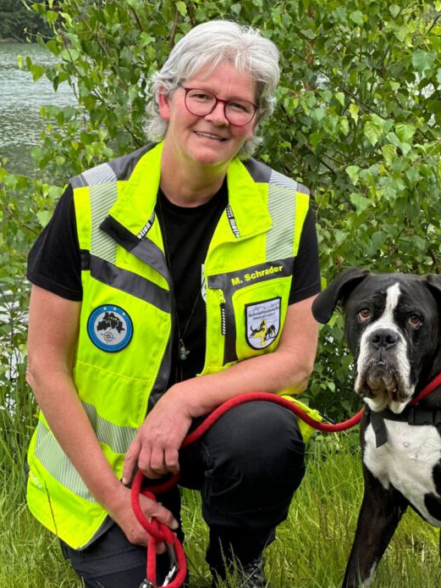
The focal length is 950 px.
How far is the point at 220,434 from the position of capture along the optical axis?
268cm

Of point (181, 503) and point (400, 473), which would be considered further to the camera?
point (181, 503)

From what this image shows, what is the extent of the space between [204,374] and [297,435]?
332 mm

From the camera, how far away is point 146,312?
2724 mm

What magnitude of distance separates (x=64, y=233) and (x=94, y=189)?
0.15 m

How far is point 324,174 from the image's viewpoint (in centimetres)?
425

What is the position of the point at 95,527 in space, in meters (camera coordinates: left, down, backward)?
(0.37, 0.68, -2.77)

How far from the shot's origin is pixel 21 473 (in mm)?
3708

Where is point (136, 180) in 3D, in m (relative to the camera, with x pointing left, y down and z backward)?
(0.24, -0.33, -2.78)

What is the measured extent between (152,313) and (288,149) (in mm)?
1678

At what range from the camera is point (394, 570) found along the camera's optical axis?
2.82 m

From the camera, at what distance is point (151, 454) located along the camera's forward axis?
103 inches

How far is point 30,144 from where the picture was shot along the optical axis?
1526 centimetres

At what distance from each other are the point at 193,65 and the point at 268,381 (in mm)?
935

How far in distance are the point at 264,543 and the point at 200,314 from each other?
707 mm

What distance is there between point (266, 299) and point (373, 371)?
486 millimetres

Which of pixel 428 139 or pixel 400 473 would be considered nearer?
pixel 400 473

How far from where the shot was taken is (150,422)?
8.68 feet

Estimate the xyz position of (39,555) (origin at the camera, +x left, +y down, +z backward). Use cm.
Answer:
(57, 82, -297)

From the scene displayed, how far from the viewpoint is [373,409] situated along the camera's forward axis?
8.64 ft

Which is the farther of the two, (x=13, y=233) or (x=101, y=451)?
(x=13, y=233)
